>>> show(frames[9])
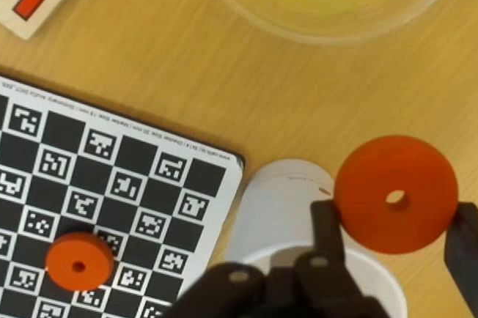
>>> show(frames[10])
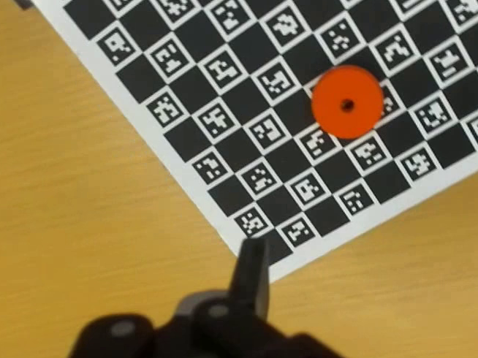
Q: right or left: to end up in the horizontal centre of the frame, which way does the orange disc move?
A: left
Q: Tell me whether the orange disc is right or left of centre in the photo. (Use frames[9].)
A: right
